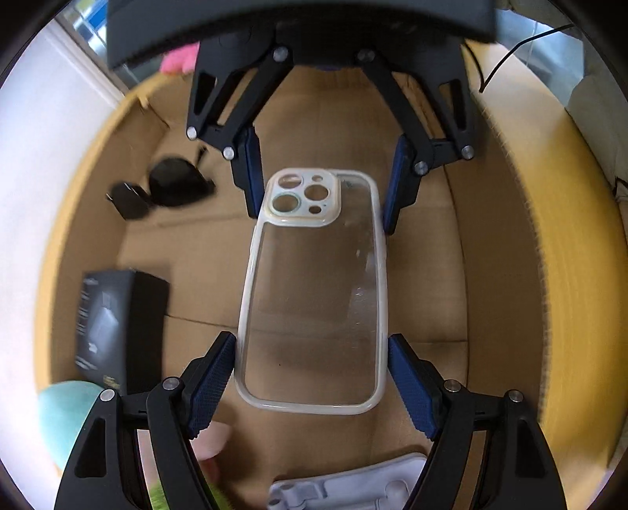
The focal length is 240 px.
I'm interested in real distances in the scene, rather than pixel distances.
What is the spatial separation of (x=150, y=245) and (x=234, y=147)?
0.525 ft

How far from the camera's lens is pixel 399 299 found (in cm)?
14.6

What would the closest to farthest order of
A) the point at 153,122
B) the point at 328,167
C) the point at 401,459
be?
1. the point at 401,459
2. the point at 328,167
3. the point at 153,122

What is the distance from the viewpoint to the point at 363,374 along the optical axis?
13.8 centimetres

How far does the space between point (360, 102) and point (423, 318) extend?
216 millimetres

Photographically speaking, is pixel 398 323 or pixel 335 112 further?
pixel 335 112

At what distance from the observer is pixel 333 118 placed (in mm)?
202

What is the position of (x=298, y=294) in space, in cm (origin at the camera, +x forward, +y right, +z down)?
(16.2, -0.8, 1.6)

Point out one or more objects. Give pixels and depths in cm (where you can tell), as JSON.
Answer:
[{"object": "open brown cardboard box", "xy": [451, 275], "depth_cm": 14.2}, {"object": "yellow tabletop", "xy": [569, 275]}]

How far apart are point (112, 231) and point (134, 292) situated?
13.6cm

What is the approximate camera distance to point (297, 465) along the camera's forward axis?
0.129 meters

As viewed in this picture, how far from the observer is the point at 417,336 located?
137mm

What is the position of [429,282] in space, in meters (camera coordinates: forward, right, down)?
(0.145, 0.078, 0.008)

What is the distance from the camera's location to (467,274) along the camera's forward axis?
137mm

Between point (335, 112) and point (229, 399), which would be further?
point (335, 112)

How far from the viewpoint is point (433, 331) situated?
0.136 meters

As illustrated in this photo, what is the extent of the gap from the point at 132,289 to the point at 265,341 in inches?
4.59

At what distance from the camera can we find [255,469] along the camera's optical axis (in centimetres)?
13.0
